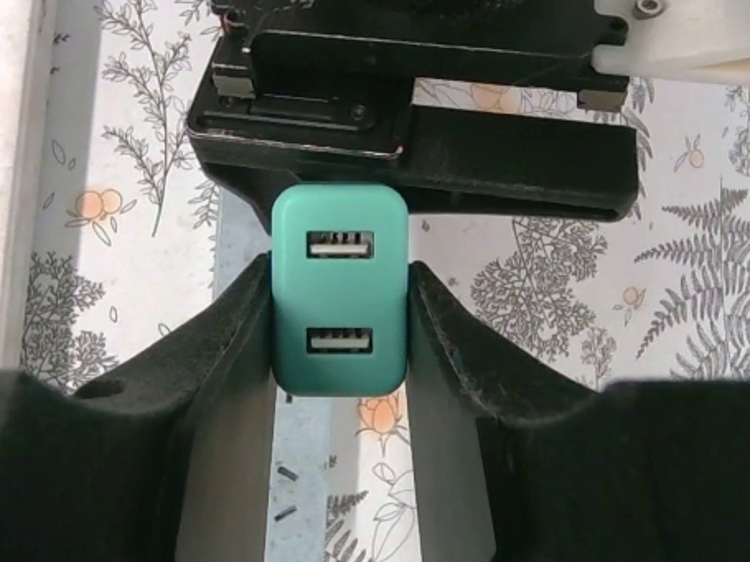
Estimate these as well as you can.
Ignore everything else; how wide is the teal plug? Use centimetres.
=> The teal plug: about 2.5 centimeters.
What is the true length of the teal plug, not its size in pixels? Use centimetres.
=> 3.9 centimeters end to end.
I'd like the distance from the camera to the teal plug. Use centimetres.
=> I'd say 11.8 centimeters.
